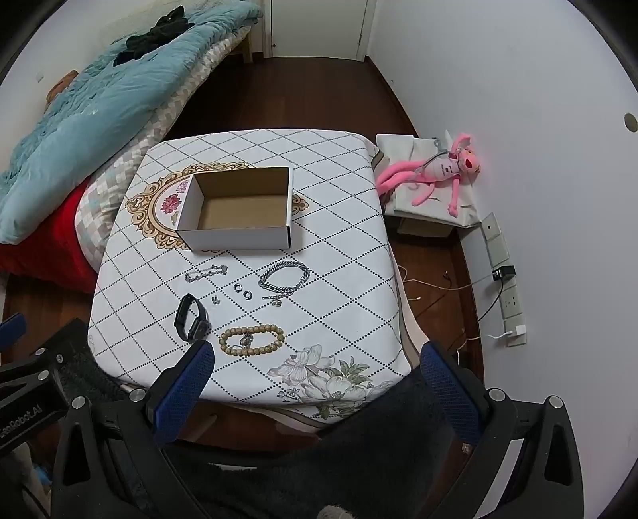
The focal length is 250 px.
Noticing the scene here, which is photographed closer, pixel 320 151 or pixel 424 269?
pixel 320 151

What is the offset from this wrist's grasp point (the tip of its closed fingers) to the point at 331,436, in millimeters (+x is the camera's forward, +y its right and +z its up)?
(171, 21, -204)

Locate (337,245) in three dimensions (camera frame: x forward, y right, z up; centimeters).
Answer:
(42.0, 3.6, 4.4)

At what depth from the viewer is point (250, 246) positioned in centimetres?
39.3

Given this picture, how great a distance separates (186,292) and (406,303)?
403 millimetres

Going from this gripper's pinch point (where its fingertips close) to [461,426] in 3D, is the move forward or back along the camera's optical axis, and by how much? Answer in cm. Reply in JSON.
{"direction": "back", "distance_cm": 6.4}

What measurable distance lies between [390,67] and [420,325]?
5.689 feet

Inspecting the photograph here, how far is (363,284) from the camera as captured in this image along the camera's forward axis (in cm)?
39.5

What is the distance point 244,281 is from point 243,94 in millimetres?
1597

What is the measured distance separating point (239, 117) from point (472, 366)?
171.2 centimetres

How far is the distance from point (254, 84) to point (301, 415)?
196.4cm

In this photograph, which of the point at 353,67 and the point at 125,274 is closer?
the point at 125,274

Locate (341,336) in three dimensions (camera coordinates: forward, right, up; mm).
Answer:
(364, 36, -99)

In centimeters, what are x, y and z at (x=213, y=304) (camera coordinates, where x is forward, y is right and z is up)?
(36.7, -16.5, -5.2)

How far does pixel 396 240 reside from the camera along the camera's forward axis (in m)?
0.950

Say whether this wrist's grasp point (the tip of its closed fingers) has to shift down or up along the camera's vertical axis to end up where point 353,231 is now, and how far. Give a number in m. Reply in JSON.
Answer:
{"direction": "up", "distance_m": 0.107}

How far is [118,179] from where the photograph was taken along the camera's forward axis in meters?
0.450

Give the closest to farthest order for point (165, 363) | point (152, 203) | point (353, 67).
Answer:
point (165, 363) < point (152, 203) < point (353, 67)

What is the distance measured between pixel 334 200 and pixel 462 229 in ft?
2.250

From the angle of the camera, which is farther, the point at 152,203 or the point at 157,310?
the point at 152,203

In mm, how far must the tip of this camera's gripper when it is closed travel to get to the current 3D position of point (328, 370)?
242

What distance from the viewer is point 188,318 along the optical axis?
354 mm

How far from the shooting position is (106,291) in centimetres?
35.1

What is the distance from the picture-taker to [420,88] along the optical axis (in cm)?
98.2

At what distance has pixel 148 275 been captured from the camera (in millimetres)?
372

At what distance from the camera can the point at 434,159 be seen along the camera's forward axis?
2.572 feet

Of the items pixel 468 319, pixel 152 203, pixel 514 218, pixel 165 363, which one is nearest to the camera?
pixel 165 363
